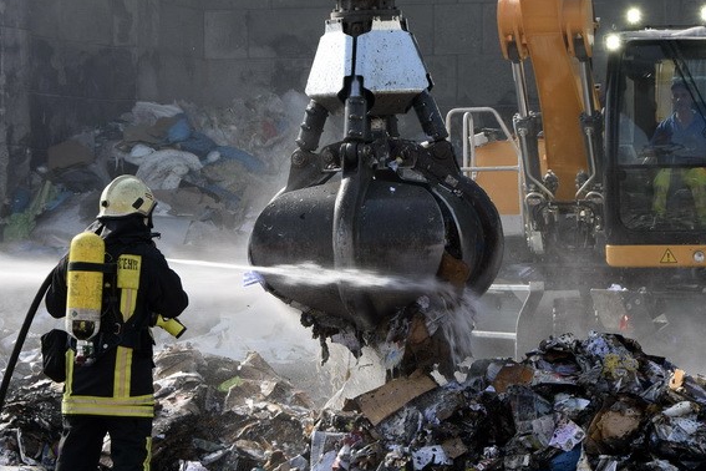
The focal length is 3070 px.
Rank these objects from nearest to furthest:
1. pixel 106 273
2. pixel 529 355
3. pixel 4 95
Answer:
pixel 106 273
pixel 529 355
pixel 4 95

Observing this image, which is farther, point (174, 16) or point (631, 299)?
point (174, 16)

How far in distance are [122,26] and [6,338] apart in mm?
11698

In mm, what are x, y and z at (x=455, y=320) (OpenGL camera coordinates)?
(497, -415, -14928)

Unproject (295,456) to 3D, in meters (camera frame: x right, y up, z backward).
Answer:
(-0.31, -1.19, -16.55)

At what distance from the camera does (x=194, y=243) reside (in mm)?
30573

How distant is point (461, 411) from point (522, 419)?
12.3 inches

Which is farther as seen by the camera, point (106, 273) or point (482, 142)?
point (482, 142)

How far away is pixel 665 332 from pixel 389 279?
11065mm

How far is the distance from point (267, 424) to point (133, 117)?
687 inches

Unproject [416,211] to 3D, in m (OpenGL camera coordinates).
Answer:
(0.28, 0.11, -13.33)

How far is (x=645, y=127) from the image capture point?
23015 mm

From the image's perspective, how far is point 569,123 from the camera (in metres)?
22.9

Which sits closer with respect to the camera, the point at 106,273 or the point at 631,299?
the point at 106,273

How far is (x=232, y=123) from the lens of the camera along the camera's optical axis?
3549cm

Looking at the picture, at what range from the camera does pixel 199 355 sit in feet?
66.6

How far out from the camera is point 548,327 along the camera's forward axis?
23655mm

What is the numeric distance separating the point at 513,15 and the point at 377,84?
744 cm

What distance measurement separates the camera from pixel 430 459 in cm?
1481

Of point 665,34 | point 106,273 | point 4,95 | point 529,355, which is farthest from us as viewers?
point 4,95

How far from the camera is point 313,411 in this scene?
60.4 ft

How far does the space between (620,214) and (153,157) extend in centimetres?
1067

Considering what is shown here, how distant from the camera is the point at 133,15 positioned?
34.9 m
